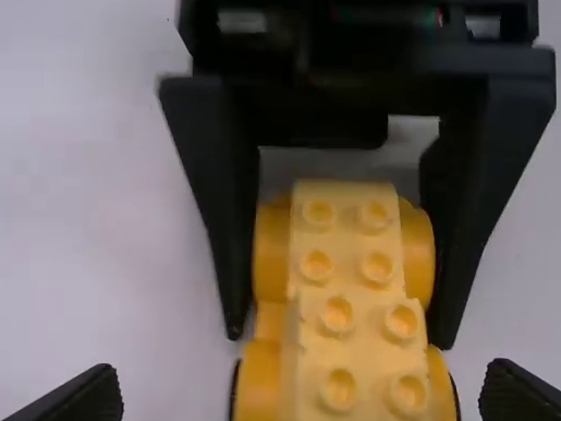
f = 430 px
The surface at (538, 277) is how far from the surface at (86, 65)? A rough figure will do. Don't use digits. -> twenty-four centimetres
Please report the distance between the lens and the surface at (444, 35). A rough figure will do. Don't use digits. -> twelve centimetres
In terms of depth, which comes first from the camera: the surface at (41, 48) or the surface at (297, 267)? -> the surface at (297, 267)
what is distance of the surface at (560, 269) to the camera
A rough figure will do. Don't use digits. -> sixteen centimetres
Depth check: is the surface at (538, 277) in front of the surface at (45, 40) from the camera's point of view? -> yes
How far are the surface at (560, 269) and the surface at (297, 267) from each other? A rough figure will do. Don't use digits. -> eleven centimetres
